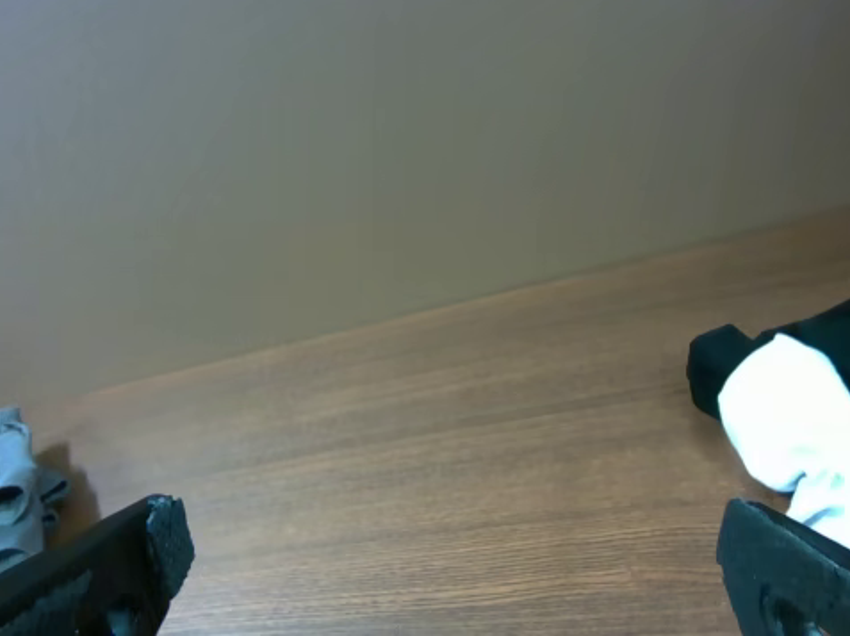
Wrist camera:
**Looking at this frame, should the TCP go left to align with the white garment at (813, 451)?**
no

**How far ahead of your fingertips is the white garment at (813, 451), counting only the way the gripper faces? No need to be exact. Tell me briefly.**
The white garment at (813, 451) is 16 centimetres ahead.

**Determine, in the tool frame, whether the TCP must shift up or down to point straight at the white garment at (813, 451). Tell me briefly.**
Shift down.

